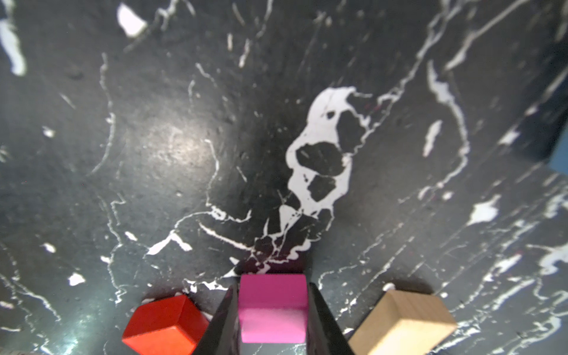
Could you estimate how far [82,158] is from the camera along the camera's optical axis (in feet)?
0.216

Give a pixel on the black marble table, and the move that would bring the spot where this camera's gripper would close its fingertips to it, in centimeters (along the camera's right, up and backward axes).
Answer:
(184,153), offset (-3.1, 5.9, 2.9)

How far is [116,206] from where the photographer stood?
75 mm

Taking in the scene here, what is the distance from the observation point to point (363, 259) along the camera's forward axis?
0.300 feet

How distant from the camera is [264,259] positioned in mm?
90

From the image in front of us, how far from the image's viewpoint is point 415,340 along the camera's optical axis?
99mm

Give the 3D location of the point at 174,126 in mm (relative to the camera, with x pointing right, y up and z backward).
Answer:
(-31, 15, -61)

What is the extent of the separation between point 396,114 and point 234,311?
85 millimetres

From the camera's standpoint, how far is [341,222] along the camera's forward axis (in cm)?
8.1

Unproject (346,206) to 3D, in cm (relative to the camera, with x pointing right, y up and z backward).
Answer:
(2.7, -1.0, -7.7)

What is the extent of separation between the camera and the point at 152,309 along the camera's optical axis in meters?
0.099

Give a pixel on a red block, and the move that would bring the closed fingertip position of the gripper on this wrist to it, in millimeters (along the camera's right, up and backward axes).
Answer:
(166, 325), offset (-51, -11, 5)

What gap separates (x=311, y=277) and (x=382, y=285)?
0.038 meters

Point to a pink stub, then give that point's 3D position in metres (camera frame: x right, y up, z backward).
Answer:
[273, 307], at (-0.001, -0.046, -0.077)

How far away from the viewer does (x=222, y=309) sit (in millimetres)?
73

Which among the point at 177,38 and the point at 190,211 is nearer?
the point at 177,38

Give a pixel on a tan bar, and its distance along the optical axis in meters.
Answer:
(402, 322), 0.091 meters

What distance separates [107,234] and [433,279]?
0.496 feet

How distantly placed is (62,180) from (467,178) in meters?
0.144

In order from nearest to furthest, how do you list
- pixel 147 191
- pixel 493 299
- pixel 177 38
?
pixel 177 38, pixel 147 191, pixel 493 299

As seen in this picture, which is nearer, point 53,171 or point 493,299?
point 53,171
